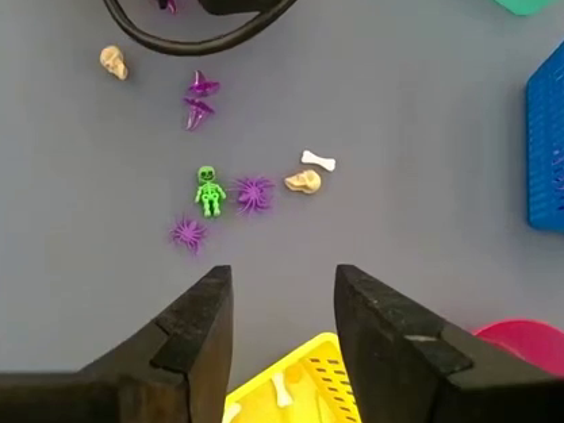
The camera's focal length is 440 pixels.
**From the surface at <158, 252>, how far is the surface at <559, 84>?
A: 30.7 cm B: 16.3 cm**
A: 30.7 cm

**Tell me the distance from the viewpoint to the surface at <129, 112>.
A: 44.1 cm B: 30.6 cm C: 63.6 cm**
B: 30.6 cm

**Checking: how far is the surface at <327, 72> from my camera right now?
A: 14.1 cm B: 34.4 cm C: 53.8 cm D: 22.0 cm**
B: 34.4 cm

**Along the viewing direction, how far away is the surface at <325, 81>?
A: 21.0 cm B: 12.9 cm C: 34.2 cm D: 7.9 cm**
C: 34.2 cm

